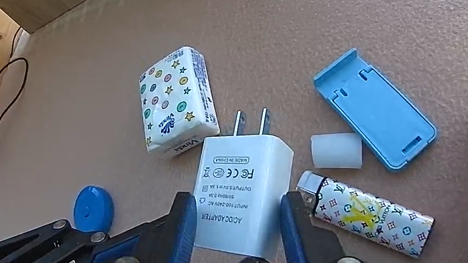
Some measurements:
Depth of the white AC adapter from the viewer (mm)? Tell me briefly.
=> The camera is separated from the white AC adapter by 121mm.
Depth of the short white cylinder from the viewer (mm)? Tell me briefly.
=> The camera is separated from the short white cylinder by 183mm.
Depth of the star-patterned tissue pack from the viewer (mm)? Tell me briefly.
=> The camera is separated from the star-patterned tissue pack by 236mm.
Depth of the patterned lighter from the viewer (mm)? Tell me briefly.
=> The camera is separated from the patterned lighter by 161mm.
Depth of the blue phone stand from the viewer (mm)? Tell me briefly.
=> The camera is separated from the blue phone stand by 182mm.
